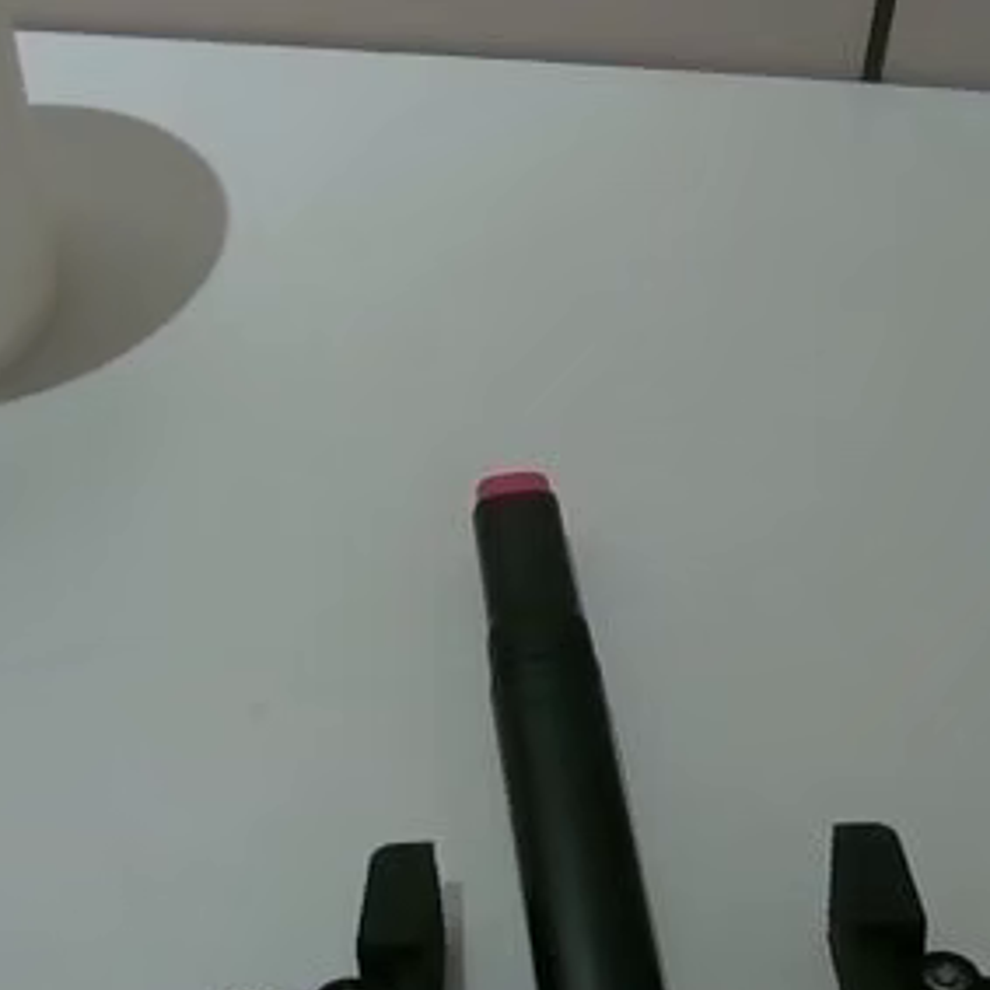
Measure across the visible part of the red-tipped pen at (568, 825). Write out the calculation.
True size ≈ 1.5 cm
Edge pixels: (517, 836), (630, 814)
Size in the image = √((630 - 517)² + (836 - 814)²) = 115 px
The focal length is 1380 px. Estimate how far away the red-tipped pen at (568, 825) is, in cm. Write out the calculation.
Distance = focal length × true size / size in the image = 1380 × 1.5 / 115 = 18.0 cm
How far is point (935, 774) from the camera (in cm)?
20.7
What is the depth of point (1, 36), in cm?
21.6
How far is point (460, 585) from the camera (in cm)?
22.5
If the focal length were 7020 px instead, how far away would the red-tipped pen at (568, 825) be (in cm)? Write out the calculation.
Distance = focal length × true size / size in the image = 7020 × 1.5 / 115 = 91.6 cm
